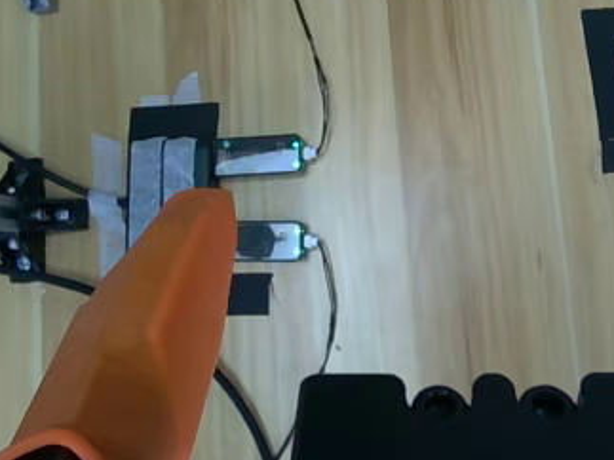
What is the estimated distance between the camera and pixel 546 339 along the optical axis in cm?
42.0

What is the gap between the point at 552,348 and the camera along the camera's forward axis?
1.377 feet

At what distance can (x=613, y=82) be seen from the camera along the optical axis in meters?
0.422

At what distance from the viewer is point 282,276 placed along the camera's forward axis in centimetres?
45.3

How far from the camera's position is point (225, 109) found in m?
0.467

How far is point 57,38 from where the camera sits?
49.1cm

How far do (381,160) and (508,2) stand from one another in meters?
0.125

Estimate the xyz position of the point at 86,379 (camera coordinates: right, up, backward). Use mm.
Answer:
(-27, -18, -98)

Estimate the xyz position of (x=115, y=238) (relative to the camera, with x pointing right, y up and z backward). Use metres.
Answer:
(-0.113, -0.004, -0.466)

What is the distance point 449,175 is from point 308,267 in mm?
100

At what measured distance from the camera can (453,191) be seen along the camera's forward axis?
437 millimetres

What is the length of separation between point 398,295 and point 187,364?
0.330 metres

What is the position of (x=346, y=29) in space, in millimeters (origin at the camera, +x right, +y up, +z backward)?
(25, 124, -456)

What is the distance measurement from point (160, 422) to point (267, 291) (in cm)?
34.5

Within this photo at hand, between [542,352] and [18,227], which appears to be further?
[18,227]

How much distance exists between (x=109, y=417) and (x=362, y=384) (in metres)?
0.035

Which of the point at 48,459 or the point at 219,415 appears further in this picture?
the point at 219,415

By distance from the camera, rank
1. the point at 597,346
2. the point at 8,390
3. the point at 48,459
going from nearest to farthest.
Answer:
the point at 48,459 < the point at 597,346 < the point at 8,390

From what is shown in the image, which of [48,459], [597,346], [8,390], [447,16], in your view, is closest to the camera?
[48,459]

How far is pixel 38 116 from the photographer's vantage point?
0.489 meters

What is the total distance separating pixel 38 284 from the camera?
480 millimetres

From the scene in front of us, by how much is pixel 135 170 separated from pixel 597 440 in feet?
1.364

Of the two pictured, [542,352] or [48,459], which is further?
[542,352]
